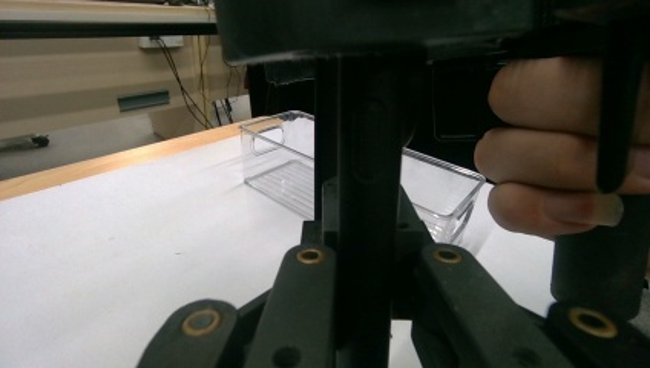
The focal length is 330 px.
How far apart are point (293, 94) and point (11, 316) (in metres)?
1.30

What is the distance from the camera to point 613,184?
0.226 feet

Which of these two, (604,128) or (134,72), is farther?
(134,72)

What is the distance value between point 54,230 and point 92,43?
119.9 cm

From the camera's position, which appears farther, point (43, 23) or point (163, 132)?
point (163, 132)

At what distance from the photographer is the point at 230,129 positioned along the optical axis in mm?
610

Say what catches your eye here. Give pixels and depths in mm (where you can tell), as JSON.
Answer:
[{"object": "case", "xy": [431, 187], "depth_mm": 359}, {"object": "clear bin", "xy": [282, 163]}]

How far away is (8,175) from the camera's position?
4.927ft

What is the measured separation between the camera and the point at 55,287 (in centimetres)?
25.4

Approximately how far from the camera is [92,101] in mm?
1273

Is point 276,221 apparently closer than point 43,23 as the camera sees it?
Yes

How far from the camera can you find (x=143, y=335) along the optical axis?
0.23 meters

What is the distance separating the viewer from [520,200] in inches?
4.06

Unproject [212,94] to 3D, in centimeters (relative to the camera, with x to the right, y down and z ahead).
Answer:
(-56.4, -44.5, 164.3)

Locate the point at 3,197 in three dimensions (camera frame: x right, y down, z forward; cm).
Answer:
(-36.7, 1.5, 37.7)

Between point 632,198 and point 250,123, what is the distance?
35.4 centimetres

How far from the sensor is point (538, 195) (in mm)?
101

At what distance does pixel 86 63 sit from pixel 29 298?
1.28 metres
